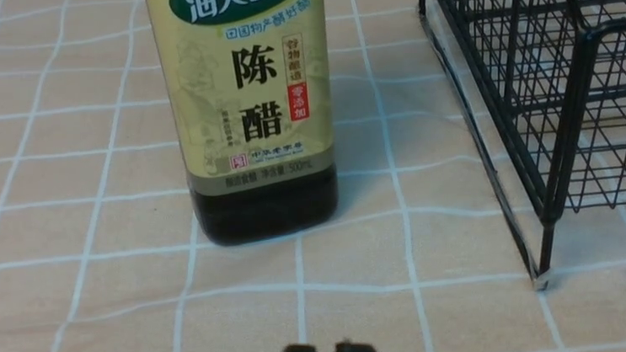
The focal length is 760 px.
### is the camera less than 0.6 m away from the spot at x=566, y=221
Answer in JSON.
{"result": true}

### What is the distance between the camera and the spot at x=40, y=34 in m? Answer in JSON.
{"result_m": 0.501}

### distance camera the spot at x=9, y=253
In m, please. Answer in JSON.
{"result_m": 0.348}

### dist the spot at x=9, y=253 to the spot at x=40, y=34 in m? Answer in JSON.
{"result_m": 0.203}

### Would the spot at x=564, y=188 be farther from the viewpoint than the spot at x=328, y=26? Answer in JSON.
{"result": false}

